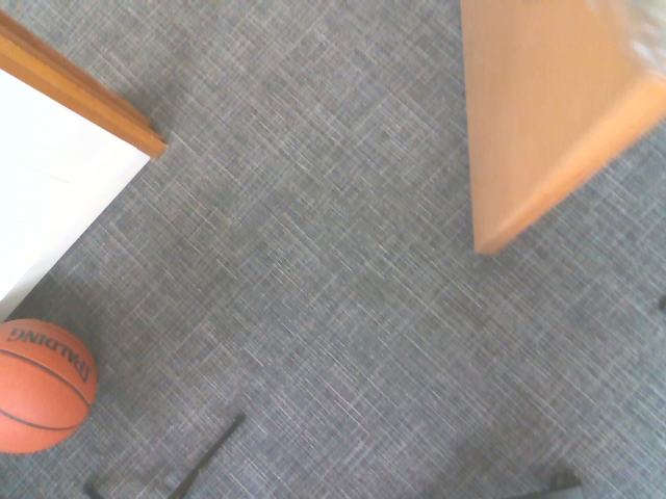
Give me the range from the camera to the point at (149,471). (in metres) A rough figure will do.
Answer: 1.18 m
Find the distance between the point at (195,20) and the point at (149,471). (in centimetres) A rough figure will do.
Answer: 88 cm
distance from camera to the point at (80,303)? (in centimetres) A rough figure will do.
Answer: 123 cm
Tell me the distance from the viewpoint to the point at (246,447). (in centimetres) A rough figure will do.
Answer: 116 cm
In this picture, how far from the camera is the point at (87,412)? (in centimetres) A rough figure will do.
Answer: 114 cm
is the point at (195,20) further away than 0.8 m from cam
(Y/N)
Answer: Y
